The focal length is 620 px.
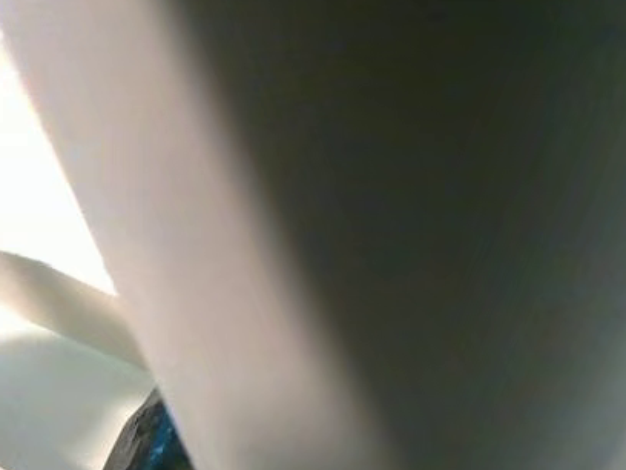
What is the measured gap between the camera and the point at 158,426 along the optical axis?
0.068 m

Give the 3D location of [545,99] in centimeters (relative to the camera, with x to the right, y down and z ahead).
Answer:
(1.7, -1.0, 4.4)

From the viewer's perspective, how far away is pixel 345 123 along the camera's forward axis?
1.74 inches

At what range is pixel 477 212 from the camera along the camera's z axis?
47mm

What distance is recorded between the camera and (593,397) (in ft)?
0.189

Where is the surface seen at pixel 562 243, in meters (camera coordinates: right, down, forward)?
(0.020, 0.001, 0.049)

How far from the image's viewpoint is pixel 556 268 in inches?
1.97

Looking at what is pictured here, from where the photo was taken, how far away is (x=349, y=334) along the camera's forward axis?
0.053 m

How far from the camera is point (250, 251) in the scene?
0.052 m

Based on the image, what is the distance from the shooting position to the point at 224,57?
0.045 meters

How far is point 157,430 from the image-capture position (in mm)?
68

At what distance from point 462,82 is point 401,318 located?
0.065ft

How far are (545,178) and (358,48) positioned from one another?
0.017 metres

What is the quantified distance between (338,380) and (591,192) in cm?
2.7

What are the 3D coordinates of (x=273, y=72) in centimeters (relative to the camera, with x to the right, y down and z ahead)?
(-0.3, -1.2, 4.4)

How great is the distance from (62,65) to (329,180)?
2.6 cm

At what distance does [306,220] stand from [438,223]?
1.0 centimetres

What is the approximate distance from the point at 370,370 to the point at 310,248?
13 mm
